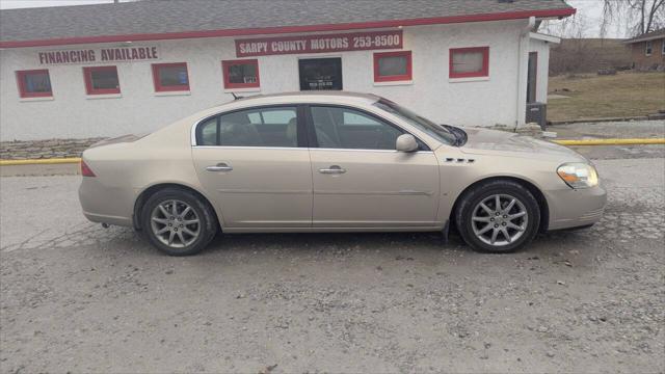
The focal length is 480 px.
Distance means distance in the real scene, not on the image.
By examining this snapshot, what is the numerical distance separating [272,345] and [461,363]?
1.20 m

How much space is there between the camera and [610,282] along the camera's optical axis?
151 inches

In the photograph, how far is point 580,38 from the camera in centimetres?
5656

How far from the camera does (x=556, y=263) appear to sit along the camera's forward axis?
4.23 m

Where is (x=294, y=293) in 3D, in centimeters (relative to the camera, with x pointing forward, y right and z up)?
(389, -31, -86)

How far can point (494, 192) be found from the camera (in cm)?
435

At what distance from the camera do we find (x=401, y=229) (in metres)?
4.56

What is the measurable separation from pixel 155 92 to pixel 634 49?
5153 centimetres

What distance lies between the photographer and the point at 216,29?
11.0m

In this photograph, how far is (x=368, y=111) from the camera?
4543mm

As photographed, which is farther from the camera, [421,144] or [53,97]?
[53,97]

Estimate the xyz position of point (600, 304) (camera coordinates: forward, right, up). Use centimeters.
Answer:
(350, 193, -85)

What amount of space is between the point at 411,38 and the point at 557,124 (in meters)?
6.59

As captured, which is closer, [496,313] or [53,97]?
[496,313]

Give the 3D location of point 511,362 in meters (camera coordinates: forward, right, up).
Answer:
(2.90, 1.07, -1.05)

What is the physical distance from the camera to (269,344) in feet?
10.5

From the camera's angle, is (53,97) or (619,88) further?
(619,88)

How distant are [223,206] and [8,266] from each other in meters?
2.22

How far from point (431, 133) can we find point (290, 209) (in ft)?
5.06

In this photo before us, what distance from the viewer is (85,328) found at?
3490 millimetres

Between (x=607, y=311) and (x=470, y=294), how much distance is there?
932 mm

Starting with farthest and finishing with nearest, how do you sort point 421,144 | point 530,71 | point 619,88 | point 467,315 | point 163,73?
1. point 619,88
2. point 530,71
3. point 163,73
4. point 421,144
5. point 467,315

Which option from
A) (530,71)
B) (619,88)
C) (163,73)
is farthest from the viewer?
(619,88)
